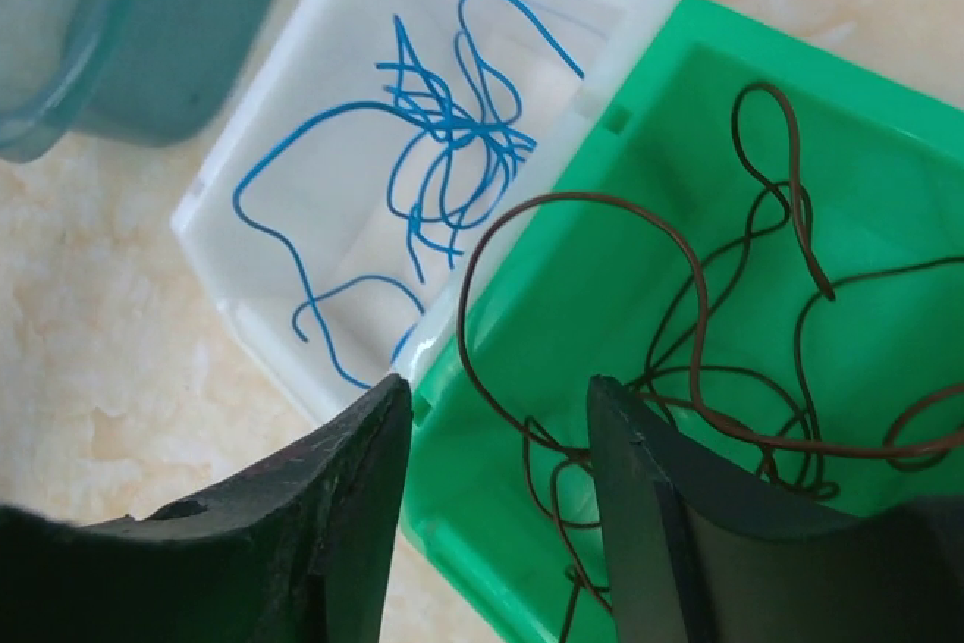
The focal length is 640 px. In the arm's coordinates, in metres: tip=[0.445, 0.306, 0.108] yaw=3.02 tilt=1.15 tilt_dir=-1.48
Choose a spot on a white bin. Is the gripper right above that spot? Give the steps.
White bin: pixel (317, 195)
Where the gripper would land: (605, 409)
Gap right in the image ~ -0.105 m
Gap up in the image ~ 0.084 m
Image right, in the arm's axes = (cos(yaw), sin(yaw)) = (cos(3.02), sin(3.02)) = (-0.993, 0.121)
Image up, in the arm's axes = (-sin(yaw), cos(yaw)) = (-0.121, -0.993)
Move = gap right * image right + gap up * image up = -0.105 * (-0.993, 0.121) + 0.084 * (-0.121, -0.993) = (0.094, -0.096) m
Goal = tip + move = (0.445, 0.306) + (0.094, -0.096) = (0.539, 0.210) m
Distance to move = sqrt(0.094**2 + (-0.096)**2) = 0.134 m
Lined up (within 0.02 m)? 0.134 >= 0.02, so no
